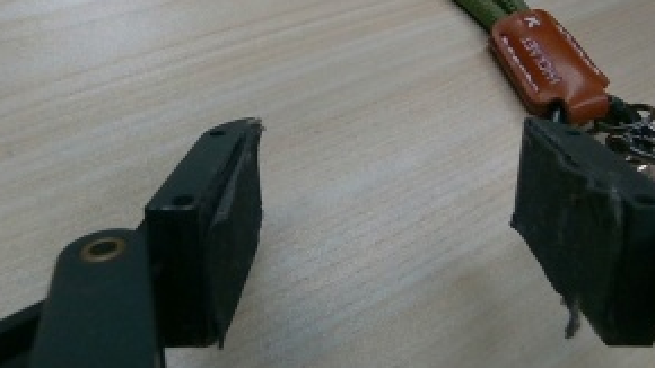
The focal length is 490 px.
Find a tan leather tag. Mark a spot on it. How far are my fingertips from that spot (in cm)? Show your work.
Where the fingertips would meet: at (391, 150), depth ~ 11.4 cm
Tan leather tag: at (554, 75), depth ~ 14.3 cm
Forward = object depth - fingertip depth = 14.3 - 11.4 = 2.9 cm
Right of the fingertips ~ 5.0 cm
Down from the fingertips ~ -2.0 cm
Total distance = sqrt(forward**2 + right**2 + down**2) = sqrt(2.9**2 + 5.0**2 + (-2.0)**2) = 6.1 cm
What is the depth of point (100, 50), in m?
0.14
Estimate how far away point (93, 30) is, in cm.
14.4
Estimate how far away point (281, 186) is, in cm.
12.3
